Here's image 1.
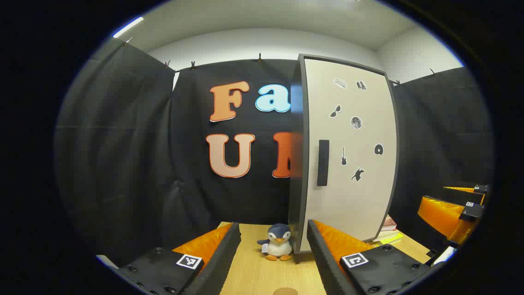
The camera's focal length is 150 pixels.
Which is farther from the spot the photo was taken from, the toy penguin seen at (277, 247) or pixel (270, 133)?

pixel (270, 133)

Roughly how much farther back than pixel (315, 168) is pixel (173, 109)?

20.8 inches

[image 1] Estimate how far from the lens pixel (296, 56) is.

40.3 inches

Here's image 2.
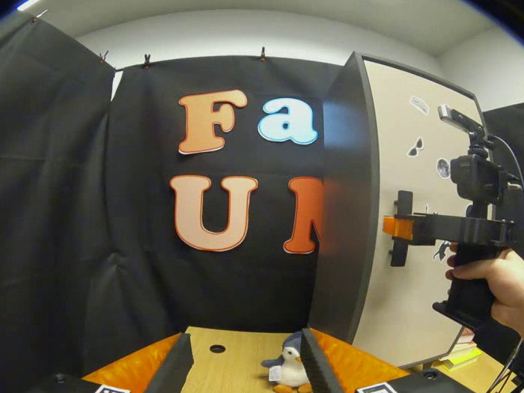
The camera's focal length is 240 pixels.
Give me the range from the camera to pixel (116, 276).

30.5 inches

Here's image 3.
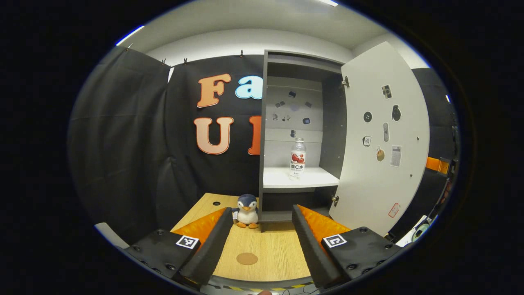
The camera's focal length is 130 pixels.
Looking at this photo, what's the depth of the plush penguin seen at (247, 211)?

24.9 inches

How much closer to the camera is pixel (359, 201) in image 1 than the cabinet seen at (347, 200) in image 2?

5.4 inches

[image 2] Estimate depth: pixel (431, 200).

16.1 inches

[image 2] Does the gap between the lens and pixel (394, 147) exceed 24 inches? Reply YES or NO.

NO

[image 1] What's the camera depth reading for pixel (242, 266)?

18.2 inches

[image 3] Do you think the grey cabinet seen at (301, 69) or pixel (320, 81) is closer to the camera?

the grey cabinet seen at (301, 69)

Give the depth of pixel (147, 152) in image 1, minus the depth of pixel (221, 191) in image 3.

-11.9 inches

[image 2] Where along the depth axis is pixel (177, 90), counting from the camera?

37.8 inches

